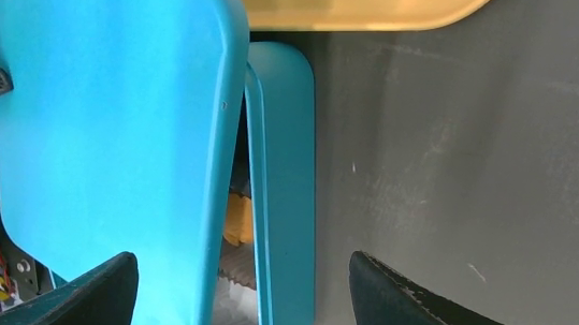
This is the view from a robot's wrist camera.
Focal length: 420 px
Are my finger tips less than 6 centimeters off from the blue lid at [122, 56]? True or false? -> false
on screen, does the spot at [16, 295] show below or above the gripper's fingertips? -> below
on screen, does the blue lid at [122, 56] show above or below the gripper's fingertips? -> above
